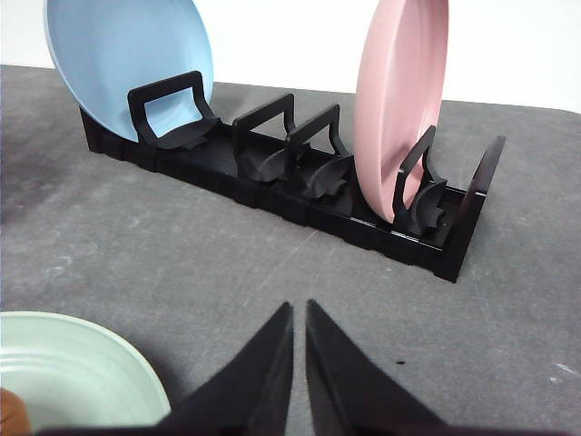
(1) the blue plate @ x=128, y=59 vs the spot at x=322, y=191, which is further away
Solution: the blue plate @ x=128, y=59
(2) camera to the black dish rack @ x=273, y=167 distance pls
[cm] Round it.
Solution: 40 cm
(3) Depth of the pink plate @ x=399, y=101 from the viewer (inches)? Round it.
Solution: 15 in
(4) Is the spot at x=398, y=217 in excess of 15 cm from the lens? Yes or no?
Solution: yes
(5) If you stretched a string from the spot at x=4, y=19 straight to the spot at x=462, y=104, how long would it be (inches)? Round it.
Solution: 30 in
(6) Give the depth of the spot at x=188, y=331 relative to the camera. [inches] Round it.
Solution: 10 in
